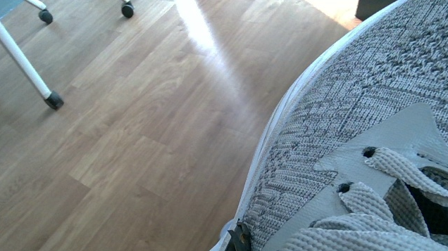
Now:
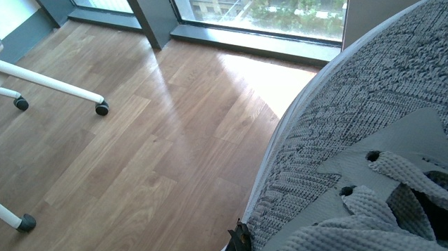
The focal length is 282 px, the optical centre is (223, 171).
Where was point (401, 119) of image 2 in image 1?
moved
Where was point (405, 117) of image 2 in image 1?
moved
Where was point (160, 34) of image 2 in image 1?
hidden
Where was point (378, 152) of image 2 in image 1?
on the gripper
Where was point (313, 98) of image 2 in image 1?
moved
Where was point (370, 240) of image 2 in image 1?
on the gripper
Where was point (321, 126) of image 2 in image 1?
moved
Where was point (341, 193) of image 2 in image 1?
on the gripper
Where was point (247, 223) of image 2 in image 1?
on the gripper
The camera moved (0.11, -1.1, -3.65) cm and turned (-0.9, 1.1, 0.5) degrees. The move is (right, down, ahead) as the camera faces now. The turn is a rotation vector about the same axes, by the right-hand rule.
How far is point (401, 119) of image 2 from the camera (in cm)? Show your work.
Match in image 1: it moved, so can't triangulate
Depth ≈ 8.8 cm
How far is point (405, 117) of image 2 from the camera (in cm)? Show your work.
Match in image 1: it moved, so can't triangulate
Depth ≈ 8.8 cm
